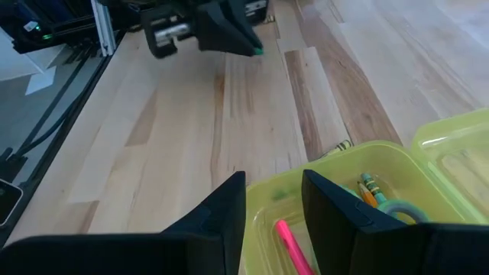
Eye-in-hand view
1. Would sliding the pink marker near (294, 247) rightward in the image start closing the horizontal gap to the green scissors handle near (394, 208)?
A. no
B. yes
B
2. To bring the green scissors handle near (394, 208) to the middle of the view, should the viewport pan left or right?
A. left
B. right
B
